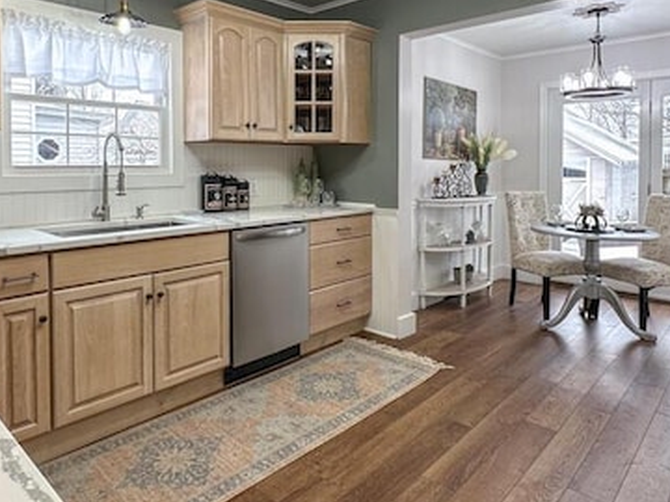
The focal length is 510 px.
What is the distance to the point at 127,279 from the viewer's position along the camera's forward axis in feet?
7.63

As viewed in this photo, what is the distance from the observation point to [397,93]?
3.52 metres

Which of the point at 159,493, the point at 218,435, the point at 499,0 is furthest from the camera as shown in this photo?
the point at 499,0

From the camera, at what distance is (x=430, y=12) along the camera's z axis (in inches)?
127

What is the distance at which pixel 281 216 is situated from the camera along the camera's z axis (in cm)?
315

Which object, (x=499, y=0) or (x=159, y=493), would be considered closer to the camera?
(x=159, y=493)

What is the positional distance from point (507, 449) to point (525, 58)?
4.42 m

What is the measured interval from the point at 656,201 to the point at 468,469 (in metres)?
3.19

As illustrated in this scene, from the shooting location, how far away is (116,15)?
2334mm

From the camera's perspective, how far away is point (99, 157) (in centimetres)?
282

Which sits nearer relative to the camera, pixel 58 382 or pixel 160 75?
pixel 58 382

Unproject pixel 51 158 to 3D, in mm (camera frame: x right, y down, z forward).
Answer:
(-1527, -501, 2631)

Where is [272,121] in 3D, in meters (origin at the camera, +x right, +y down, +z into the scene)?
(-0.43, -0.89, 3.36)

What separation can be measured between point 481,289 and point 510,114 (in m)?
2.10

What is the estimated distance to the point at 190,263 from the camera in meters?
2.58

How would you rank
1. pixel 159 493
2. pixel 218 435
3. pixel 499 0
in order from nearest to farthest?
pixel 159 493, pixel 218 435, pixel 499 0

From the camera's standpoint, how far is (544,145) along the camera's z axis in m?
5.46

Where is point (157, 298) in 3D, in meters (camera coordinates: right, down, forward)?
(-0.85, 0.21, 2.45)

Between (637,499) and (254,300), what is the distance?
1.87 metres

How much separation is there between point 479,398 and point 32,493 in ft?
8.62

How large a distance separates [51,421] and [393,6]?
124 inches

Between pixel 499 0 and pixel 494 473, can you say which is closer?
pixel 494 473

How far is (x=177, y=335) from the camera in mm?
2566
